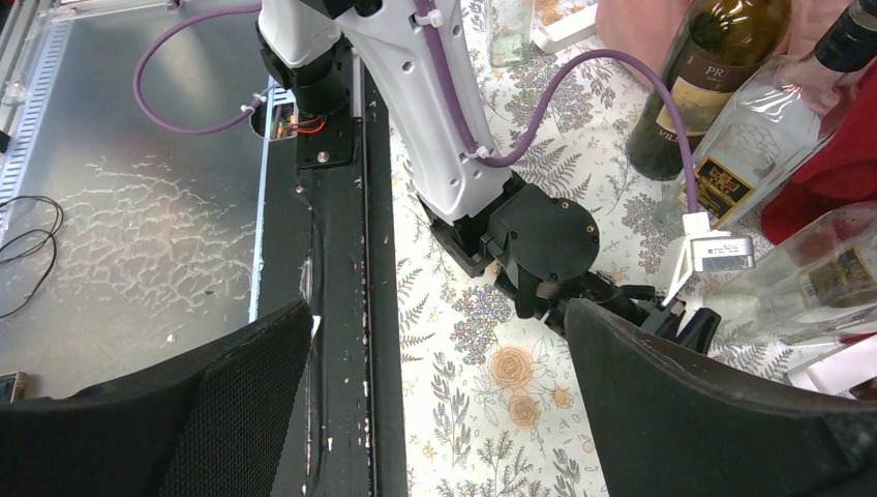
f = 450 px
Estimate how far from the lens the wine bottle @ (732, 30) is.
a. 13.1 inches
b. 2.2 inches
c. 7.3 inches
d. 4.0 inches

a

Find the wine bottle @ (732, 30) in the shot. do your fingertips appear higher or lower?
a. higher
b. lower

b

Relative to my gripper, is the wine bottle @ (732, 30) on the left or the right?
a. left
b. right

b

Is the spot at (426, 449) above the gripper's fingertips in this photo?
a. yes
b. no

b

